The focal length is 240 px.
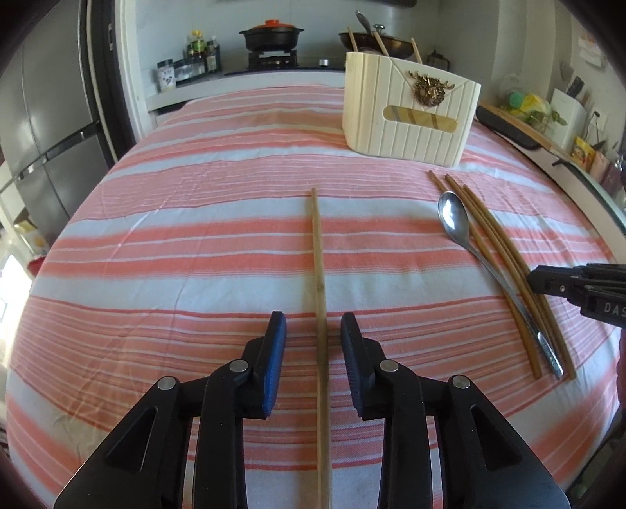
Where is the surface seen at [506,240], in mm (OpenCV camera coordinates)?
(184, -18, 173)

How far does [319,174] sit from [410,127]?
0.126 meters

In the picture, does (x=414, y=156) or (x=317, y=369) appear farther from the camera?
(x=414, y=156)

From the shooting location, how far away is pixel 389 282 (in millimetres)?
146

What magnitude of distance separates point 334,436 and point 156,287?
0.452ft

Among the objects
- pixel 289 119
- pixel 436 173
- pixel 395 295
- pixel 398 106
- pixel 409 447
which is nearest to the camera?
pixel 409 447

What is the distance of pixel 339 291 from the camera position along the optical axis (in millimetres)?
141

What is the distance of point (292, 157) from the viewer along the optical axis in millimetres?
249

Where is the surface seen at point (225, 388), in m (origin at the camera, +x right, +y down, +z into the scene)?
(-0.026, 0.040, 0.063)

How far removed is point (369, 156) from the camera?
26.8 cm

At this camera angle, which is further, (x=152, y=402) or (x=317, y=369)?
(x=317, y=369)

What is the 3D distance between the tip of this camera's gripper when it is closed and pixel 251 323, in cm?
3.2

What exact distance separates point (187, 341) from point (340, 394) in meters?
0.086

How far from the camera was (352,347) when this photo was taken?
0.088m

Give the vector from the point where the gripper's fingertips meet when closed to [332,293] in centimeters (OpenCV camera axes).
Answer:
(1.3, -1.5, 1.0)

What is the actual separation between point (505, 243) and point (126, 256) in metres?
0.331

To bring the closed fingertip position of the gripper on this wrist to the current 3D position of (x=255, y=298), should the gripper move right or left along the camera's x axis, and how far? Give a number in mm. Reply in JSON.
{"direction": "left", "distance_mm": 32}

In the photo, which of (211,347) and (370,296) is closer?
(211,347)

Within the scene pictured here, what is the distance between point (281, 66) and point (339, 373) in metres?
0.936

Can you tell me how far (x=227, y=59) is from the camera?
2.737ft

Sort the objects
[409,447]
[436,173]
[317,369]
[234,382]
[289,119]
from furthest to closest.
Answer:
1. [289,119]
2. [436,173]
3. [317,369]
4. [234,382]
5. [409,447]

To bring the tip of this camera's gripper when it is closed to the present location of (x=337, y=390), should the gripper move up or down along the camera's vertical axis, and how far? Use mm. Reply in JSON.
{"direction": "down", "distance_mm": 28}

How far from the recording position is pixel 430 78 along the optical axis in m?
0.181

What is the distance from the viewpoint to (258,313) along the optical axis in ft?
0.426

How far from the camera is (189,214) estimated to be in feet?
0.610

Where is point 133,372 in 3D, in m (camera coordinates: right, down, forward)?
(-0.100, 0.064, 0.097)
